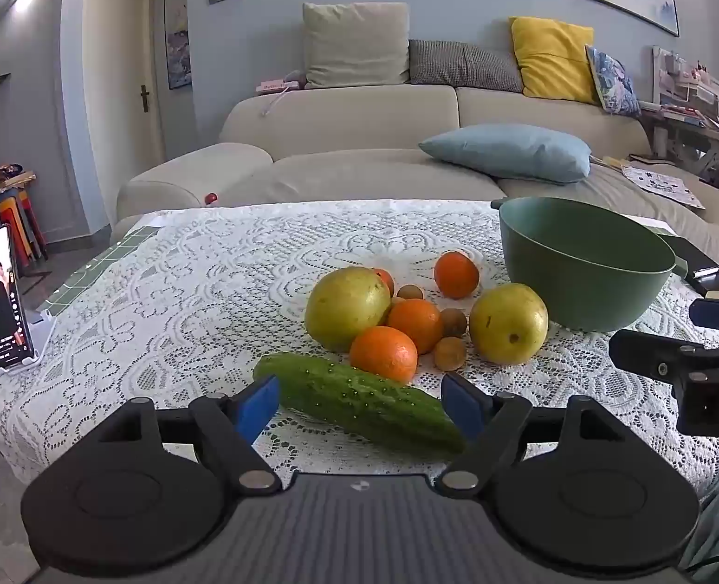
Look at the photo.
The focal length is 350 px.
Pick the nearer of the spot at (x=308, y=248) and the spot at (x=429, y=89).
The spot at (x=308, y=248)
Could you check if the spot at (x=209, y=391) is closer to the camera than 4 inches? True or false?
False
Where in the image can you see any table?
(x=172, y=288)
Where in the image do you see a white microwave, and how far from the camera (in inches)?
The camera can't see the white microwave from here.
